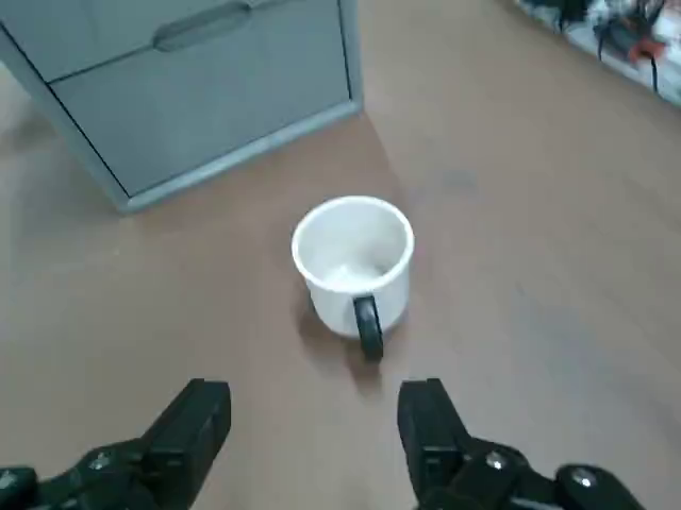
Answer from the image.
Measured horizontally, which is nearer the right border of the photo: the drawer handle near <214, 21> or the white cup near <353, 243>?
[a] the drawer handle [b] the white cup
[b]
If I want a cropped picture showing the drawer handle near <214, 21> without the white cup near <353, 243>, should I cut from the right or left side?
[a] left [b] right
[b]
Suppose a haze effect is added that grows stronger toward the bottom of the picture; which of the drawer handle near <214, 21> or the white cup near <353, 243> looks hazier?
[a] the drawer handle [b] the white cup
[b]
